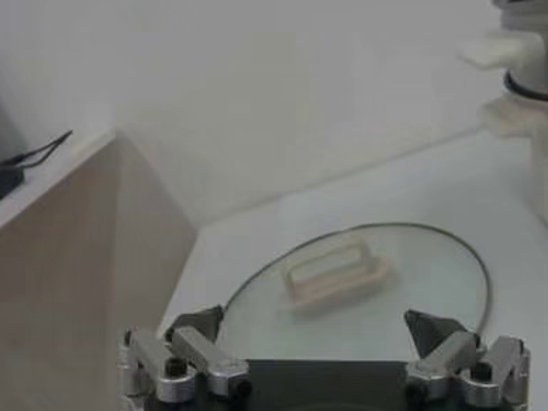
Point [533, 151] lies at roughly 41.3 centimeters from the camera.
From the viewpoint of this photo, point [272, 83] is 69.6 centimeters away.
The scene depth at point [45, 375] is 97.1 centimeters.
Depth comparison of point [544, 369] and point [188, 232]: the farther is point [188, 232].
In this image, the depth of point [310, 80] is roughly 69.0 centimeters.
